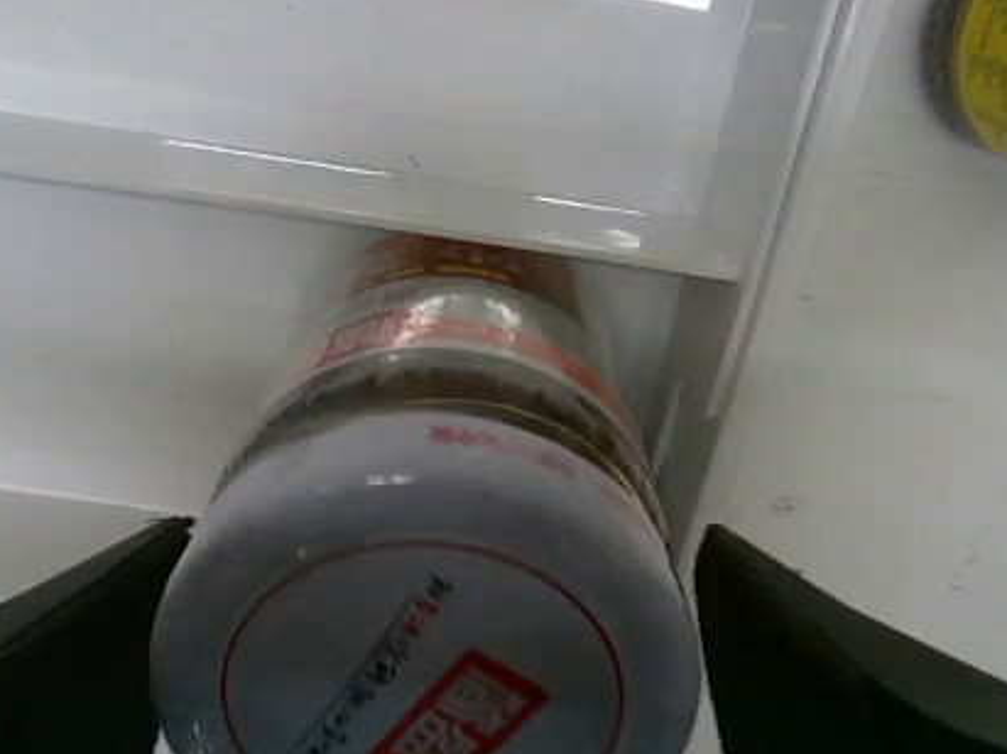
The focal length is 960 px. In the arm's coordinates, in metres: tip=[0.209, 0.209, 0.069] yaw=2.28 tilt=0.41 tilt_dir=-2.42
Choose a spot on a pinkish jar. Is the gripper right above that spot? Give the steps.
Pinkish jar: at (429, 684)
Spot straight below the gripper: (442, 546)
Error right in the image ≈ 0.001 m
Error up in the image ≈ 0.012 m (measured parallel to the ground, though from here the point appears below the landing spot)
Image right, in the arm's axes = (cos(yaw), sin(yaw)) = (cos(2.28), sin(2.28)) = (-0.651, 0.759)
Image up, in the arm's axes = (-sin(yaw), cos(yaw)) = (-0.759, -0.651)
Move = error right · image right + error up · image up = 0.001 · (-0.651, 0.759) + 0.012 · (-0.759, -0.651) = (-0.010, -0.007) m
Goal = tip + move = (0.209, 0.209) + (-0.010, -0.007) = (0.199, 0.202) m
Length of the move = √((-0.010)² + (-0.007)²) = 0.012 m
Lined up (within 0.02 m)? 0.012 < 0.02, so yes
